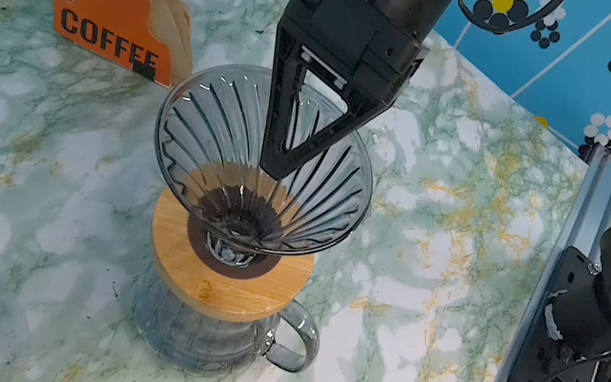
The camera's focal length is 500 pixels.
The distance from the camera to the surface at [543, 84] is 0.723 m.
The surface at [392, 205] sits 0.512 m from the camera.
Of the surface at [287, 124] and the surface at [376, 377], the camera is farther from the surface at [376, 377].
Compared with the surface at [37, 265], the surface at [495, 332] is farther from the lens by 0.116 m.
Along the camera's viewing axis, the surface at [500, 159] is 0.617 m out.
